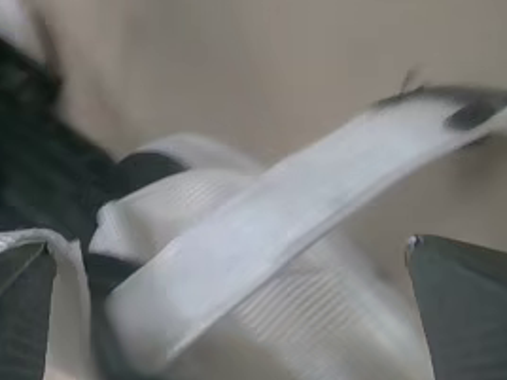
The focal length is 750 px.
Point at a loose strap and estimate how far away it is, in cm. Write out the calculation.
Position in the image: (318, 190)
Endpoints: (118, 328), (483, 88)
Size in pixels = √((483 - 118)² + (328 - 88)²) = 437 px
Real size ≈ 6.8 cm
Distance from the camera = focal length × real size / size in pixels = 750 × 6.8 / 437 = 11.7 cm
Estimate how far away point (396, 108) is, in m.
0.12
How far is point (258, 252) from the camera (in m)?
0.10
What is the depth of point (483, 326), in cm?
8.0
